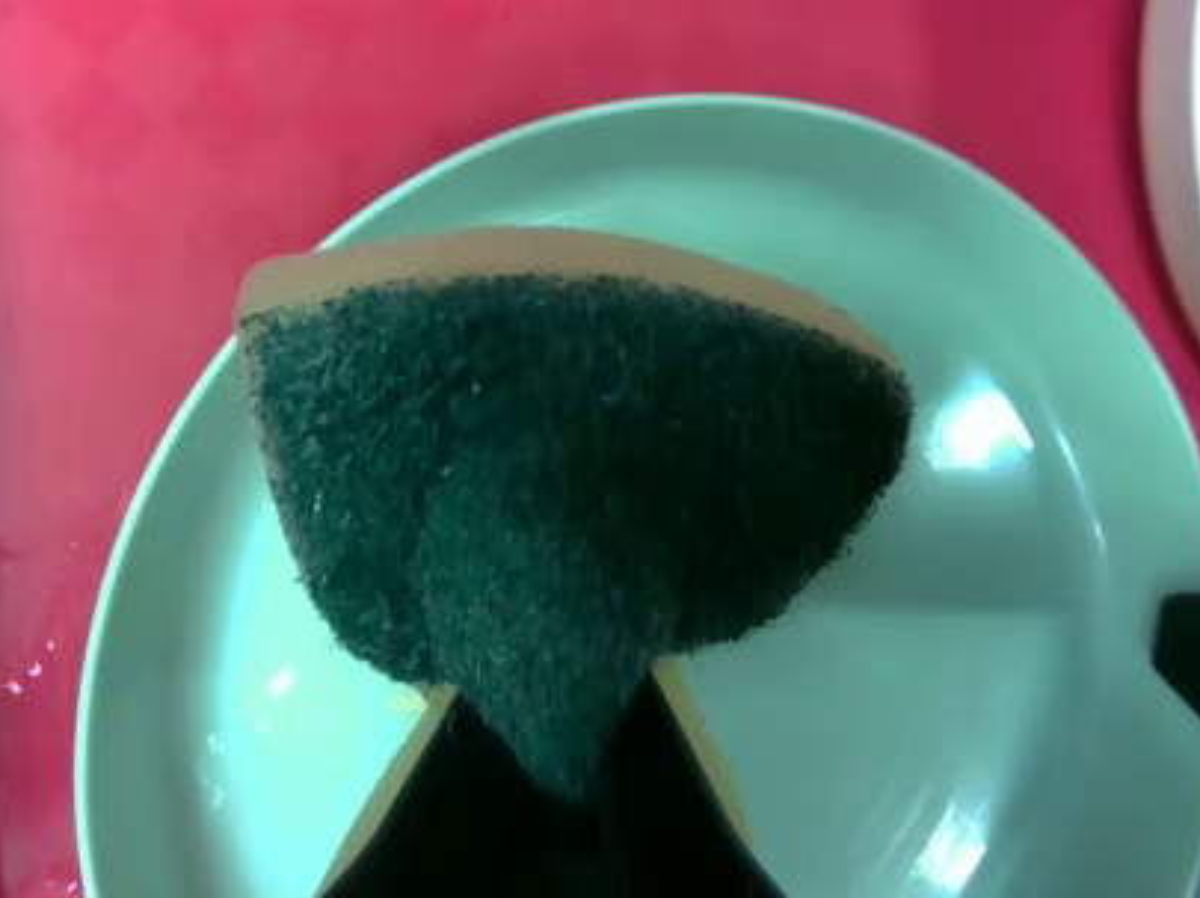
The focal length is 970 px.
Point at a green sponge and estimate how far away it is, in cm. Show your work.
Position in the image: (585, 454)
Opposite edges: (324, 300), (772, 615)
Span in pixels = sqrt((772 - 324)**2 + (615 - 300)**2) = 548 px
Physical span ~ 4.7 cm
Distance = focal length * physical span / span in pixels = 970 * 4.7 / 548 = 8.3 cm
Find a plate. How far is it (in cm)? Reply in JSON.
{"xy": [967, 751], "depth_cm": 17.4}
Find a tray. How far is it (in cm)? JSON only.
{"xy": [131, 40], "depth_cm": 14.0}
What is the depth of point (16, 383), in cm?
13.6
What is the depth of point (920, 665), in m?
0.172
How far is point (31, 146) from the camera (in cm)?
13.7
